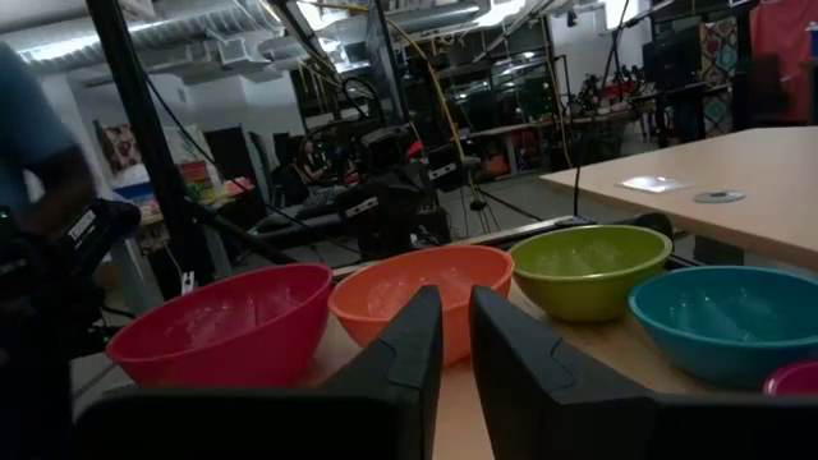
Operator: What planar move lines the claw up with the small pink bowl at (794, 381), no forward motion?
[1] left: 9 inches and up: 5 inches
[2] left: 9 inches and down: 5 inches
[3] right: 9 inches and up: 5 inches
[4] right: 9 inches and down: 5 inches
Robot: [4] right: 9 inches and down: 5 inches
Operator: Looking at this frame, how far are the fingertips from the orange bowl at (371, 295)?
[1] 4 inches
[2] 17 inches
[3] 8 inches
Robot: [2] 17 inches
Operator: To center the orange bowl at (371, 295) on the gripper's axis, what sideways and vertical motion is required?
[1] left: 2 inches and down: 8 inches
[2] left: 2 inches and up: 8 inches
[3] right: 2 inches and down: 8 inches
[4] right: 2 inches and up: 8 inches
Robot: [1] left: 2 inches and down: 8 inches
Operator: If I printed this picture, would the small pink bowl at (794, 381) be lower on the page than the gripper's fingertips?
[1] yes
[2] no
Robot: [1] yes
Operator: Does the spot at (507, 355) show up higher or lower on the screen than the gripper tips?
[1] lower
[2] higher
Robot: [1] lower
